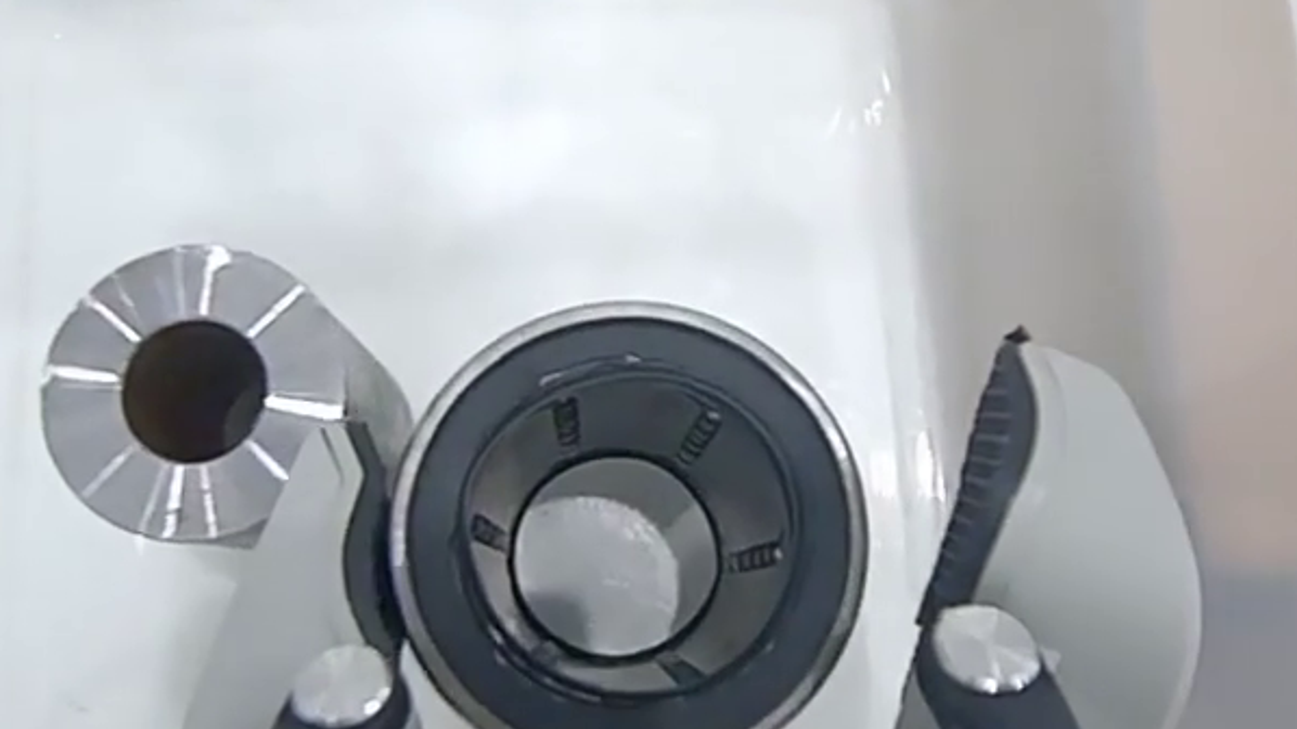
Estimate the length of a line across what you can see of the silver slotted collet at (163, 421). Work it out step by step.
Real size ~ 3.7 cm
Edge pixels: (88, 504), (294, 278)
Apparent size = sqrt((294 - 88)**2 + (504 - 278)**2) = 306 px
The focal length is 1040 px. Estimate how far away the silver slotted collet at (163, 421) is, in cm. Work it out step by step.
Distance = focal length * real size / apparent size = 1040 * 3.7 / 306 = 12.6 cm
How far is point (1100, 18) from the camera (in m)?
0.132
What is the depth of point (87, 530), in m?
0.173
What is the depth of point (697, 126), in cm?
19.2
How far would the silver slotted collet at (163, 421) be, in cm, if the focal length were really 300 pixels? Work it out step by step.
Distance = focal length * real size / apparent size = 300 * 3.7 / 306 = 3.6 cm
